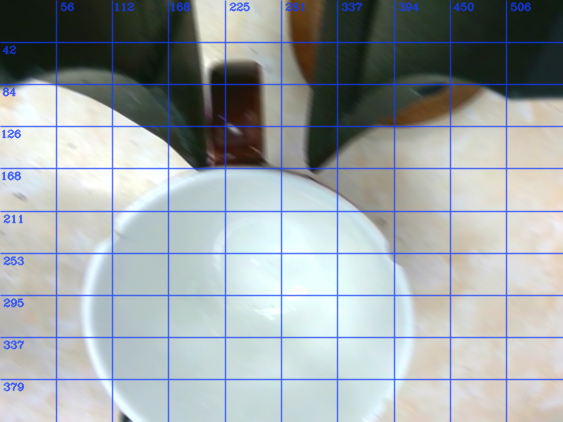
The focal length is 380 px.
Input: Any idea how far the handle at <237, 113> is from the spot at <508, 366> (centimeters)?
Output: 21
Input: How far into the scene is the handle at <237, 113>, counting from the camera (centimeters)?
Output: 12
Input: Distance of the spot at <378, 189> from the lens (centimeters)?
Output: 21
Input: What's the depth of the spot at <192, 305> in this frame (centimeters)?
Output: 16
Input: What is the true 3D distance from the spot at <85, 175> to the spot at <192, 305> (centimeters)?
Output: 11
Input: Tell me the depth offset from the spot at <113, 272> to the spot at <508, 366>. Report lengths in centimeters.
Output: 10
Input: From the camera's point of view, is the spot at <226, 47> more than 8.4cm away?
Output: yes
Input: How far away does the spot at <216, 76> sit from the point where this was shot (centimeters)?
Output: 12
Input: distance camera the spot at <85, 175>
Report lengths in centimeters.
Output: 21
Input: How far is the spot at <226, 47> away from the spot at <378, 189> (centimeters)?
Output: 11
